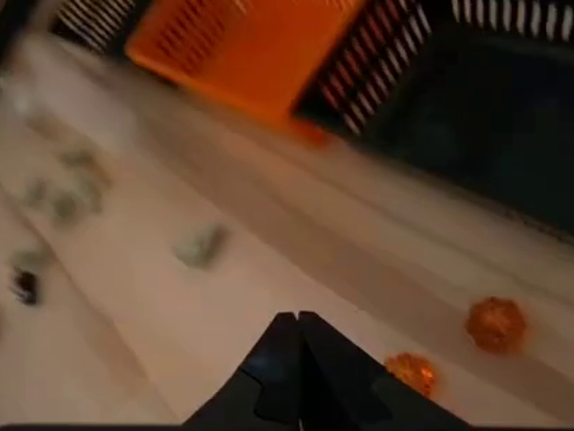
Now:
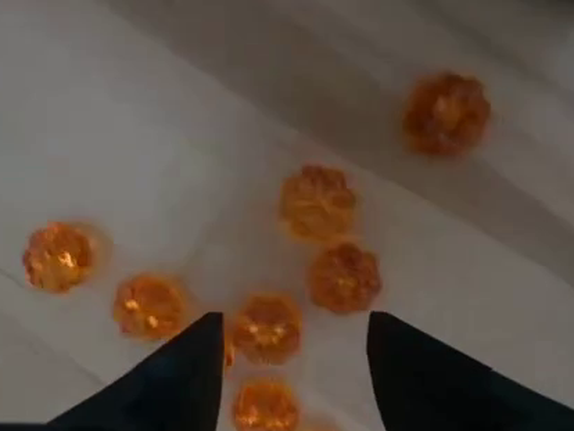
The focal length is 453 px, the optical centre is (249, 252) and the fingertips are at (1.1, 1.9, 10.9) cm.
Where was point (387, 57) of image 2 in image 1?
[448, 288]
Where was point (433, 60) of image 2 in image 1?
[479, 289]
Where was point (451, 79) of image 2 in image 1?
[493, 301]
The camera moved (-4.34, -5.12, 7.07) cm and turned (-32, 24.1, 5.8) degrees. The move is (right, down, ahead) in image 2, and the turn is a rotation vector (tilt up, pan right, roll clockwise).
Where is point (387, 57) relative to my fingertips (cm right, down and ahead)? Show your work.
Same point in image 1: (448, 288)
Lens distortion: small
With the camera's turn undone = (448, 288) rotated by (32, -24.1, -5.8) degrees = (242, 10)
Shift in x = 242 - 387 = -145 px
Pixels from centre = 242 - 249 = -7 px
Depth = (focal length * move right - pixels from centre * move ahead) / shift = (453 * (-4.34) - (-7) * 7.07) / (-145) = (-1966.02 - (-49.49)) / (-145) = -1916.53 / (-145) = 13.2 cm
Right of the camera = (x - centre x) * depth / focal length = (387 - 249) * 13.2 / 453 = 4.0 cm
Down from the camera = (y - centre y) * depth / focal length = (57 - 252) * 13.2 / 453 = -5.7 cm
Offset = (right, down, depth) - fingertips = (4.0, -5.7, 13.2) - (1.1, 1.9, 10.9) = (2.9, -7.6, 2.3) cm
Between the fingers? no
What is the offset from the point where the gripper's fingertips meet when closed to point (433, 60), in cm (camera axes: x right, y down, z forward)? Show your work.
Same point in image 1: (479, 289)
Lens distortion: small
With the camera's turn undone = (479, 289) rotated by (32, -24.1, -5.8) degrees = (270, 11)
Shift in x = 270 - 433 = -163 px
Pixels from centre = 270 - 249 = 21 px
Depth = (focal length * move right - pixels from centre * move ahead) / shift = (453 * (-4.34) - 21 * 7.07) / (-163) = (-1966.02 - 148.47) / (-163) = -2114.49 / (-163) = 13.0 cm
Right of the camera = (x - centre x) * depth / focal length = (433 - 249) * 13.0 / 453 = 5.3 cm
Down from the camera = (y - centre y) * depth / focal length = (60 - 252) * 13.0 / 453 = -5.5 cm
Offset = (right, down, depth) - fingertips = (5.3, -5.5, 13.0) - (1.1, 1.9, 10.9) = (4.2, -7.4, 2.1) cm
Between the fingers? no
